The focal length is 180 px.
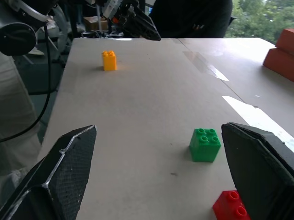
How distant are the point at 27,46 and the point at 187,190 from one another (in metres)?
0.355

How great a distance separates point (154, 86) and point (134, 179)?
23.6 centimetres

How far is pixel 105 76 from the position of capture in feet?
1.436

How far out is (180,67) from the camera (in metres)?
0.506

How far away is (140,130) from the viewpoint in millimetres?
299

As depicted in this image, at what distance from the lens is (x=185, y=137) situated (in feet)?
0.956

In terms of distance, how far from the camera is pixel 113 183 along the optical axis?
0.223 m

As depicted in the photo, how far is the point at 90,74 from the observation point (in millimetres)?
444

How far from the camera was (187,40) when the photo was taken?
2.409ft

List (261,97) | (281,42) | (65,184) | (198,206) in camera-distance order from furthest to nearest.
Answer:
(281,42), (261,97), (198,206), (65,184)

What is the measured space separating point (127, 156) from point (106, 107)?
0.124 metres

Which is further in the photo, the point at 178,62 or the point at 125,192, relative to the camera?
the point at 178,62

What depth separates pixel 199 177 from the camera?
23.5cm

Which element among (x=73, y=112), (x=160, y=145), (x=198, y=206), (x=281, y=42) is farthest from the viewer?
(x=281, y=42)

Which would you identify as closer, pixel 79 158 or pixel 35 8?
pixel 79 158

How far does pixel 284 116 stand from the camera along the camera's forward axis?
34.8cm

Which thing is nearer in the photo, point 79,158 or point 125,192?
point 79,158

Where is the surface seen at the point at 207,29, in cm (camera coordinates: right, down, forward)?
(31.1, -39.7, 88.2)

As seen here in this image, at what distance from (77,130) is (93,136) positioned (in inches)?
0.56

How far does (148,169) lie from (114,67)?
1.006 feet

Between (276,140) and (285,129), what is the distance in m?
0.318

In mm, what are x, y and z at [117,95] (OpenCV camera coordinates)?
(-57, -30, 376)

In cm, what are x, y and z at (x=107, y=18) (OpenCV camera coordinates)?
(-7.2, -17.9, 34.8)
